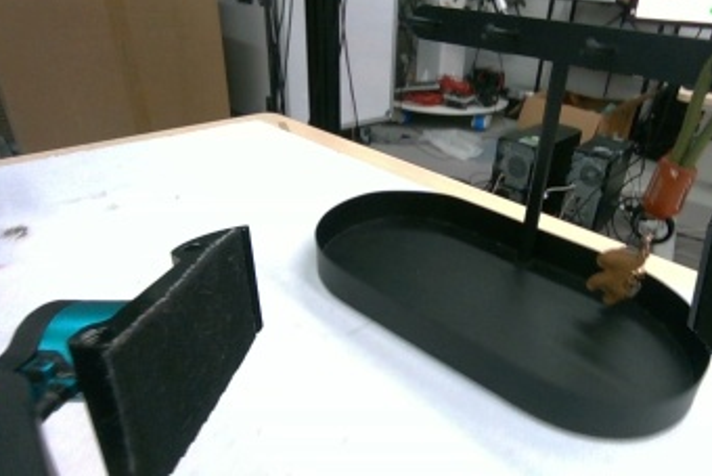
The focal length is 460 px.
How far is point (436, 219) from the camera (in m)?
0.441
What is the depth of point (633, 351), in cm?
30.5
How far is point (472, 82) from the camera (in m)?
3.337
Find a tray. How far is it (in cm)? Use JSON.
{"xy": [595, 365], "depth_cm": 29.1}
